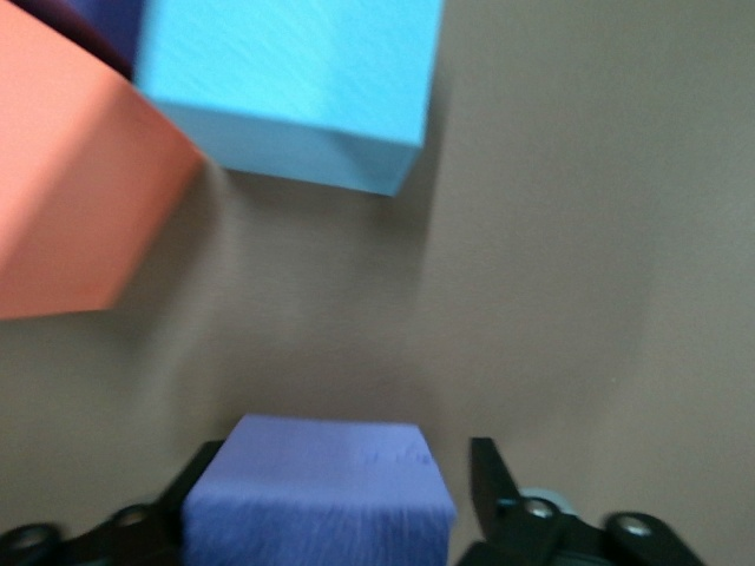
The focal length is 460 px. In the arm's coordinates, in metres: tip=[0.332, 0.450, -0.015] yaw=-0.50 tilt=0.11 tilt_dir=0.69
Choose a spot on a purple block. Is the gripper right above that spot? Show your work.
Purple block: pixel (320, 478)
Going straight down, the gripper lands at: (350, 451)
Gap right in the image ~ -0.005 m
Gap up in the image ~ 0.014 m, ignoring height (the point only appears below the landing spot because of the viewpoint)
Image right, in the arm's axes = (cos(yaw), sin(yaw)) = (cos(-0.50), sin(-0.50)) = (0.878, -0.479)
Image up, in the arm's axes = (-sin(yaw), cos(yaw)) = (0.479, 0.878)
Move = gap right * image right + gap up * image up = -0.005 * (0.878, -0.479) + 0.014 * (0.479, 0.878) = (0.002, 0.015) m
New position = tip + move = (0.332, 0.450) + (0.002, 0.015) = (0.334, 0.465) m
Length of the move = sqrt(0.002**2 + 0.015**2) = 0.015 m
Lined up (within 0.02 m)? 0.015 < 0.02, so yes
